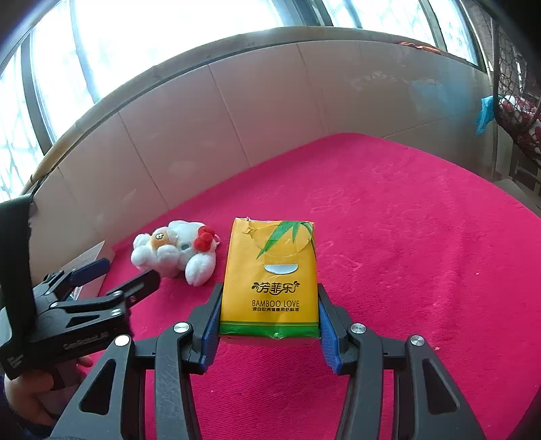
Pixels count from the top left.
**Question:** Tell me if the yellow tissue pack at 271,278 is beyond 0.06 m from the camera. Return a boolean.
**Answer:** true

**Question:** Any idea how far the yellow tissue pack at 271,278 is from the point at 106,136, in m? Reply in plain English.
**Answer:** The straight-line distance between the yellow tissue pack at 271,278 and the point at 106,136 is 0.425 m.

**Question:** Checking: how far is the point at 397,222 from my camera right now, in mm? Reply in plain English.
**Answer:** The point at 397,222 appears at a camera distance of 178 mm.

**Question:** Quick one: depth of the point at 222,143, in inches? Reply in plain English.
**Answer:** The point at 222,143 lies at roughly 14.9 in from the camera.

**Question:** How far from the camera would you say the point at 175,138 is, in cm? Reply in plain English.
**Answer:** From where the picture was taken, the point at 175,138 is about 34.2 cm away.

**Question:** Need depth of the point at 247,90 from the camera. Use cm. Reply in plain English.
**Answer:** The point at 247,90 lies at roughly 33.6 cm from the camera.

